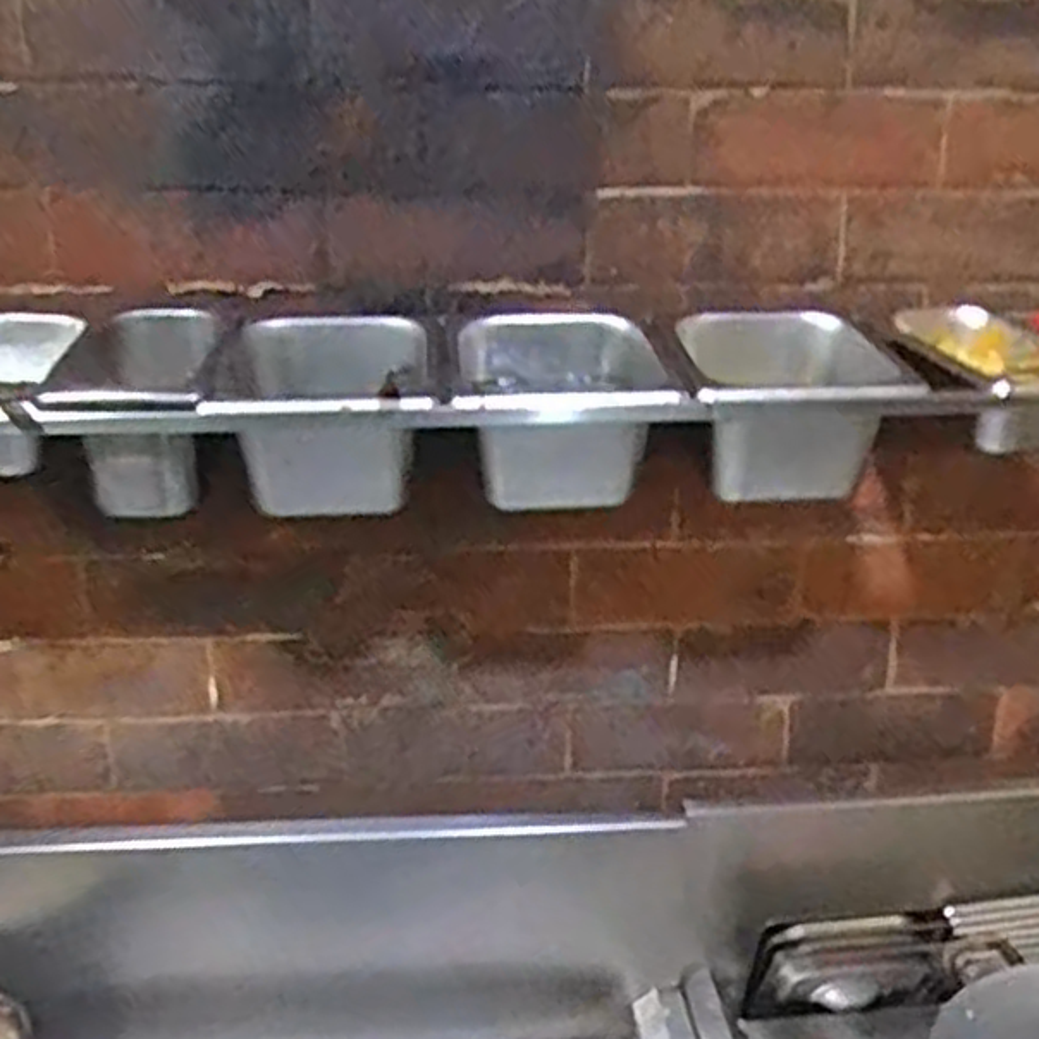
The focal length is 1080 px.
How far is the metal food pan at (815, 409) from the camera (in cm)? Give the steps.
Opposite edges: (697, 393), (926, 393)
Physical size ≈ 16.8 cm
Size in pixels = 926 − 697 = 229 px
Depth = focal length × physical size ÷ size in pixels = 1080 × 16.8 ÷ 229 = 79.2 cm
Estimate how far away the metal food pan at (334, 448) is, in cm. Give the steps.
Opposite edges: (332, 317), (332, 517)
Physical size ≈ 14.3 cm
Size in pixels = 517 − 317 = 200 px
Depth = focal length × physical size ÷ size in pixels = 1080 × 14.3 ÷ 200 = 77.2 cm
